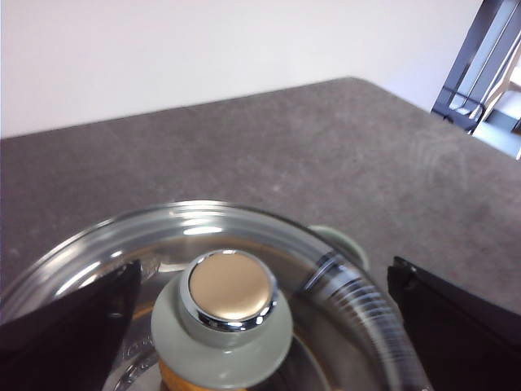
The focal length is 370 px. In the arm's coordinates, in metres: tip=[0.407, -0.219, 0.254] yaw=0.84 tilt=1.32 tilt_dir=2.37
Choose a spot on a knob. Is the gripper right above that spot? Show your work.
Knob: at (222, 319)
Where the gripper would land: (244, 371)
Offset right in the image ~ -0.013 m
Offset up in the image ~ 0.011 m
Image right, in the arm's axes = (cos(yaw), sin(yaw)) = (cos(0.84), sin(0.84)) = (0.667, 0.745)
Image up, in the arm's axes = (-sin(yaw), cos(yaw)) = (-0.745, 0.667)
Move = offset right * image right + offset up * image up = -0.013 * (0.667, 0.745) + 0.011 * (-0.745, 0.667) = (-0.017, -0.002) m
Target = tip + move = (0.407, -0.219) + (-0.017, -0.002) = (0.390, -0.221) m
Length of the move = sqrt((-0.017)**2 + (-0.002)**2) = 0.017 m
Lined up (within 0.02 m)? 0.017 < 0.02, so yes
